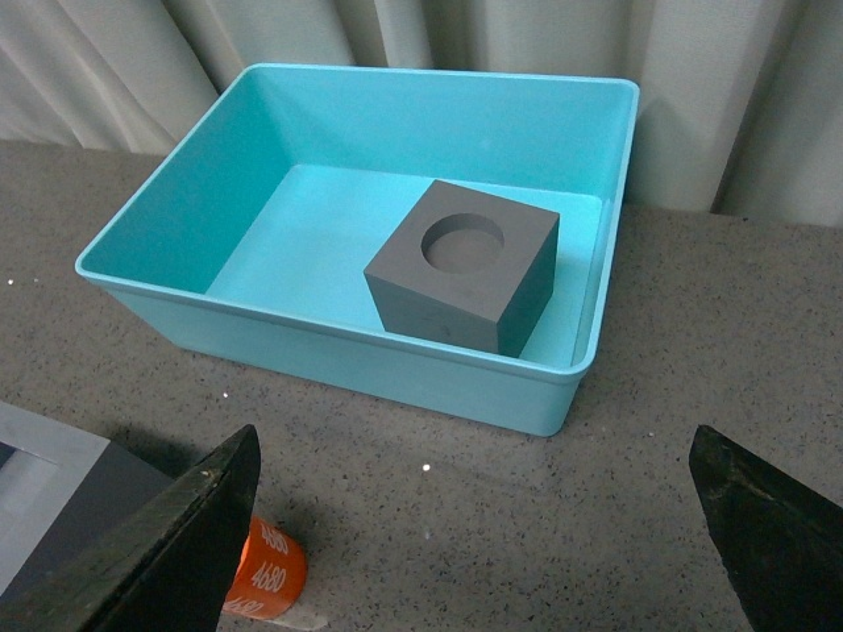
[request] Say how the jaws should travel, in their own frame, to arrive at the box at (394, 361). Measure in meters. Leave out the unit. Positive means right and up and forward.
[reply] -0.024, -0.094, 0.165
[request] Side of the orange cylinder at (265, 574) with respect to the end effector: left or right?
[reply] left
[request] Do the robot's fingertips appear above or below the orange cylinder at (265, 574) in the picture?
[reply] above
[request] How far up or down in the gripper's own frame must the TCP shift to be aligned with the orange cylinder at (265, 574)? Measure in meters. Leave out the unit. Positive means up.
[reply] -0.162
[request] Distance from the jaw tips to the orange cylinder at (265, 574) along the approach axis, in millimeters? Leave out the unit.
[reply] 80
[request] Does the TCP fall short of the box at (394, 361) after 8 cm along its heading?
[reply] yes
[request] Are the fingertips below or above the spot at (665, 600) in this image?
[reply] above
